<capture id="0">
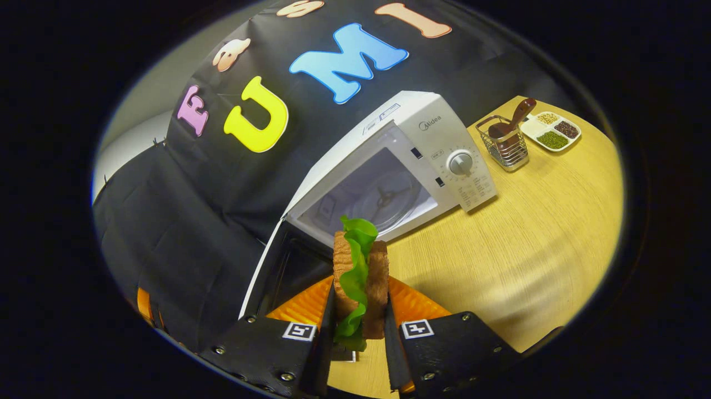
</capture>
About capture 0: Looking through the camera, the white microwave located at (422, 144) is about 21.5cm away.
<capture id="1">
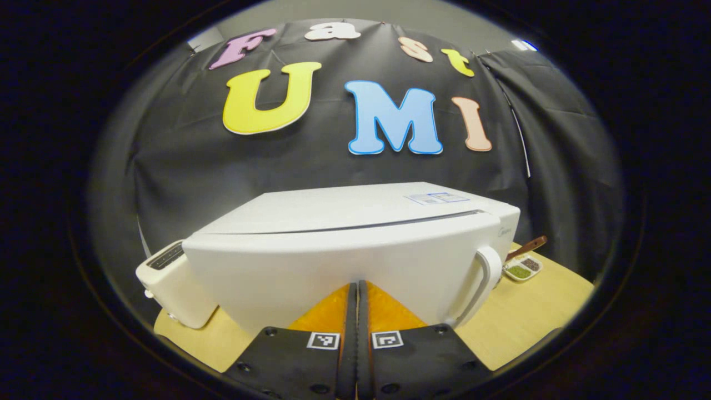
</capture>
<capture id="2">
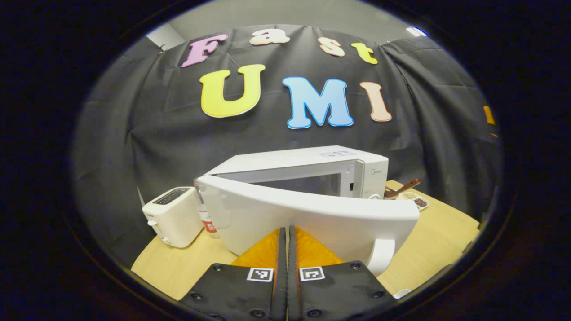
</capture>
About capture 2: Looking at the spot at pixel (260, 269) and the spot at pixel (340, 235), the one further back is the spot at pixel (340, 235).
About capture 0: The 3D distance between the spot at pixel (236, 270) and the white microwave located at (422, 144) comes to 130.2cm.
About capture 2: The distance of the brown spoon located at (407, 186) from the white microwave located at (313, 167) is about 33.4cm.
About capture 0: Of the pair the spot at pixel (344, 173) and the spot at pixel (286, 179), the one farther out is the spot at pixel (286, 179).
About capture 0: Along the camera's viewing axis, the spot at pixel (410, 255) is 34.5cm out.
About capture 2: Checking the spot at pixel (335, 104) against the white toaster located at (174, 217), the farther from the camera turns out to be the spot at pixel (335, 104).
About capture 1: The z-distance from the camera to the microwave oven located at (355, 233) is 14.3cm.
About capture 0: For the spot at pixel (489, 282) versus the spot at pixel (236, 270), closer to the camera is the spot at pixel (489, 282).
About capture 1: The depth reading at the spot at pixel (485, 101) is 62.6cm.
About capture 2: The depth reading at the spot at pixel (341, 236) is 11.7cm.
